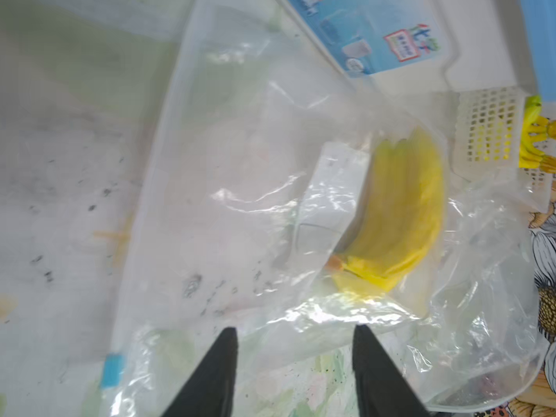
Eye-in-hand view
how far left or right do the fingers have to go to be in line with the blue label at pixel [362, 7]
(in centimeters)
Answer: Right 4.8 centimeters.
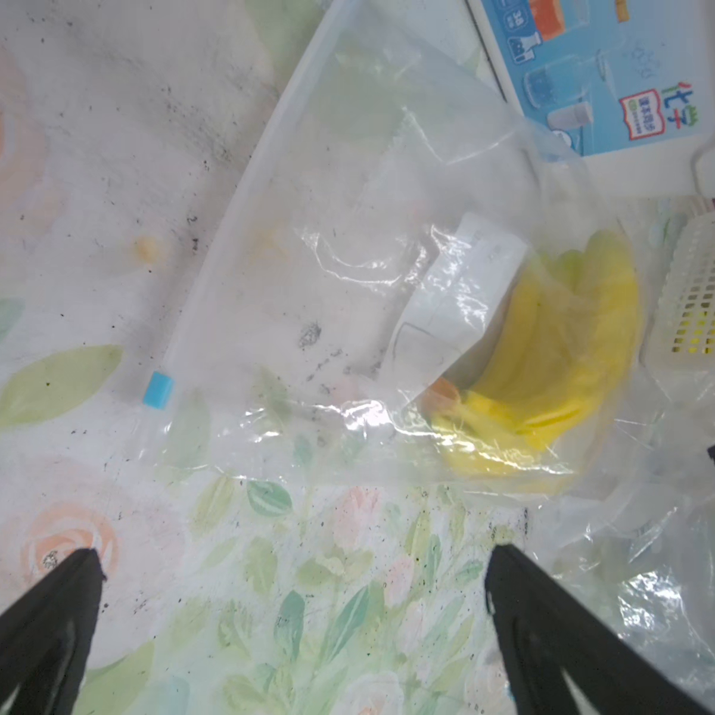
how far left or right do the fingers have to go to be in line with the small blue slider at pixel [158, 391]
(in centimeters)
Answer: Left 6.7 centimeters.
